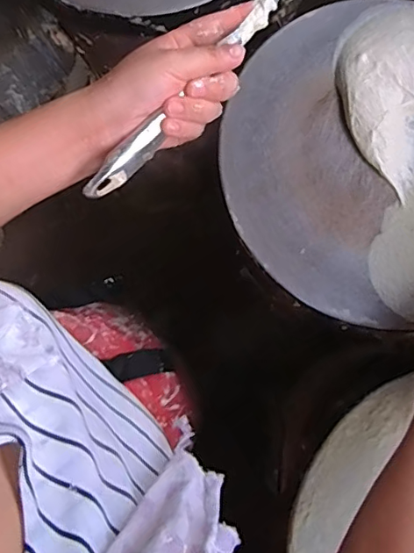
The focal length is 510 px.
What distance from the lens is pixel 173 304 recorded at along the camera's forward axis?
1481 millimetres

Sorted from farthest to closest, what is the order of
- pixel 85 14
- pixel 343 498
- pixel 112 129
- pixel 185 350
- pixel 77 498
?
pixel 185 350
pixel 85 14
pixel 343 498
pixel 112 129
pixel 77 498

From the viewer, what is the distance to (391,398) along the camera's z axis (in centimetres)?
50.7

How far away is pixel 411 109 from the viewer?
1.691ft

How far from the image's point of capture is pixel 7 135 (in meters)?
0.35

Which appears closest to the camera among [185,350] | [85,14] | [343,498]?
[343,498]

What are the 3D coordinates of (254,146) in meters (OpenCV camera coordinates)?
(0.052, -0.141, 0.537)

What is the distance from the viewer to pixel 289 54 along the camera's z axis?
1.784ft

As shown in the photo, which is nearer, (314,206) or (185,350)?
(314,206)

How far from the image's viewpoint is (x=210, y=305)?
1.46 m

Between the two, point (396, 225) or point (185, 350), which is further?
point (185, 350)

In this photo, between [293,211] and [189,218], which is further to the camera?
[189,218]

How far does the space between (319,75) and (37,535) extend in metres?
0.48

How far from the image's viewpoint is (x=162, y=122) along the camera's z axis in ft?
1.14

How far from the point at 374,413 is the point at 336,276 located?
5.36 inches

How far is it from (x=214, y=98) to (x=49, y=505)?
0.857 ft

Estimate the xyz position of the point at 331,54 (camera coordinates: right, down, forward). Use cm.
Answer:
(13.9, -24.9, 53.8)

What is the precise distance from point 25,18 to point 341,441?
33.21 inches

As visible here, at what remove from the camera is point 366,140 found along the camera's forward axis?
51.2cm

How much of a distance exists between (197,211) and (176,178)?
0.370 feet

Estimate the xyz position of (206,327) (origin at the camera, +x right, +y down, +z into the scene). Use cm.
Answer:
(0.4, 13.2, 144.5)

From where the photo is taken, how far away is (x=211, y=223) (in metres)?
1.45

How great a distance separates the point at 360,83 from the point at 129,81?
28.7cm
